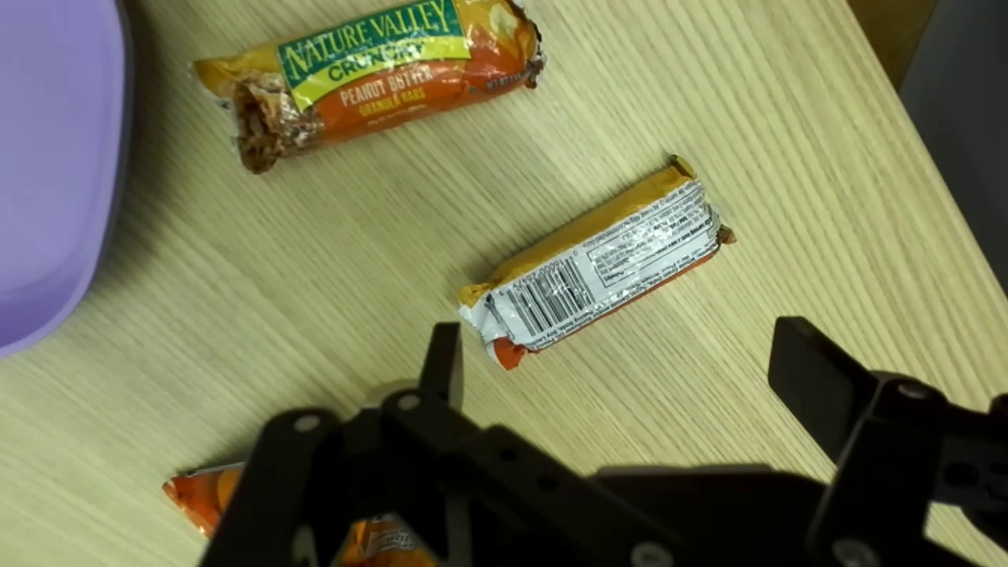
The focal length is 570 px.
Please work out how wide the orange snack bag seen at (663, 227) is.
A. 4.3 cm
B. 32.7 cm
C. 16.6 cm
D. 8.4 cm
A.
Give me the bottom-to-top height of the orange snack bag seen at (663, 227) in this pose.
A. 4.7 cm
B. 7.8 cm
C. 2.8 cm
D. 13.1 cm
C.
